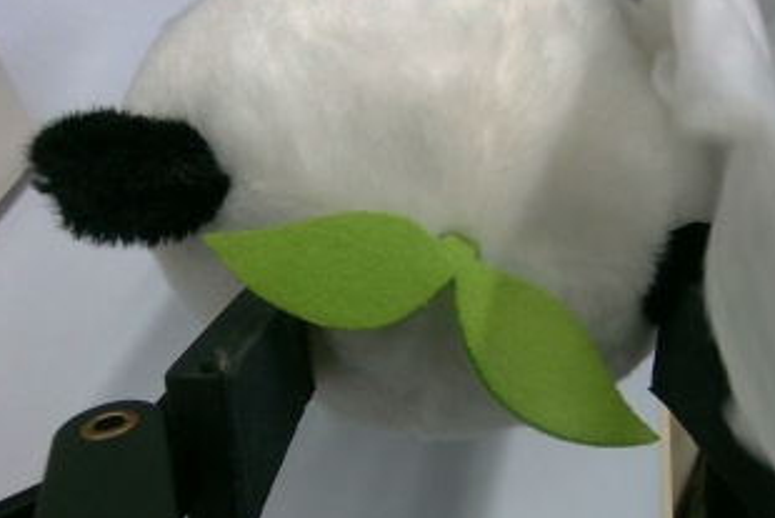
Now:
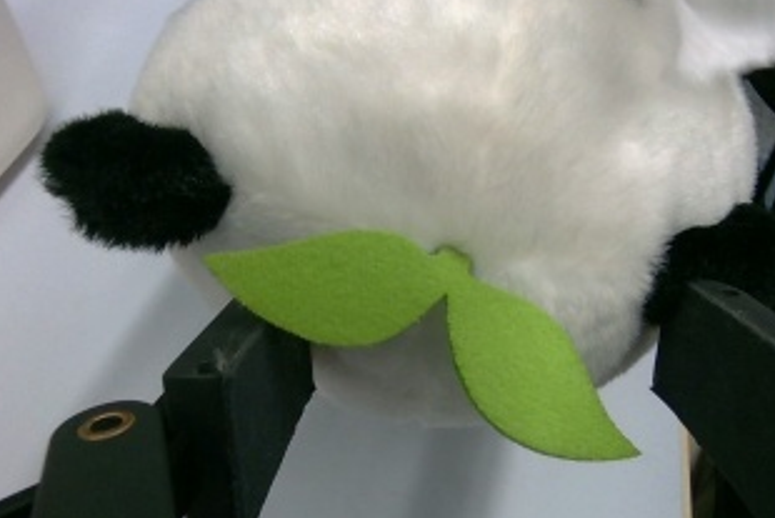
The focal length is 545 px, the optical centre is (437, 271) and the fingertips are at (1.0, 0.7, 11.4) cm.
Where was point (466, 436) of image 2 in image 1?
[462, 451]
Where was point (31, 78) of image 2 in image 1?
[17, 112]
